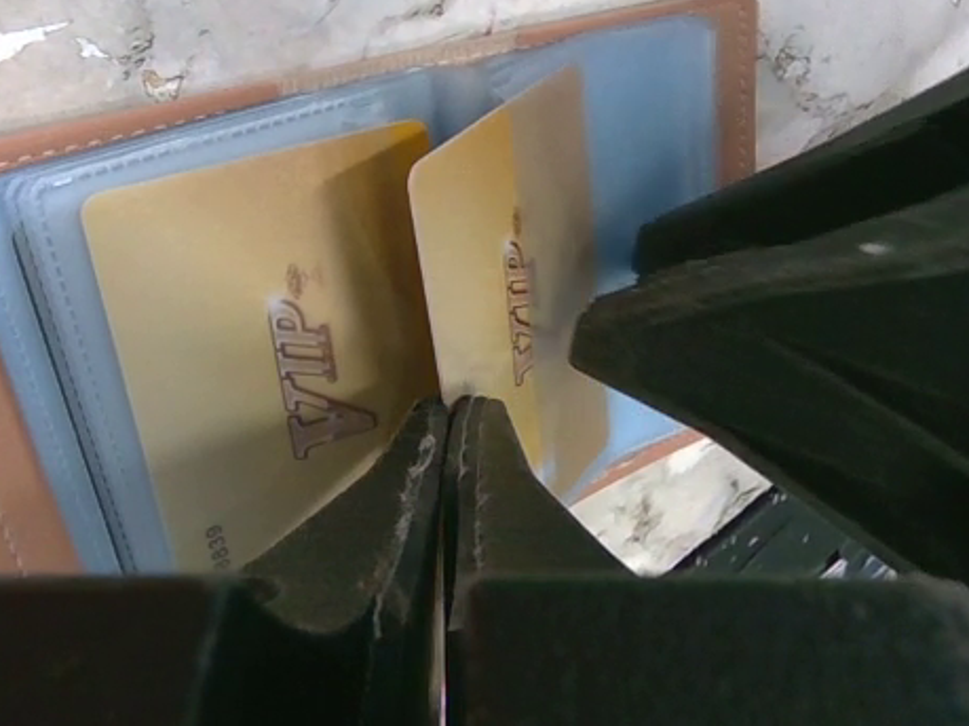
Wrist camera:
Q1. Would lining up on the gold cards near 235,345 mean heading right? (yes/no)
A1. no

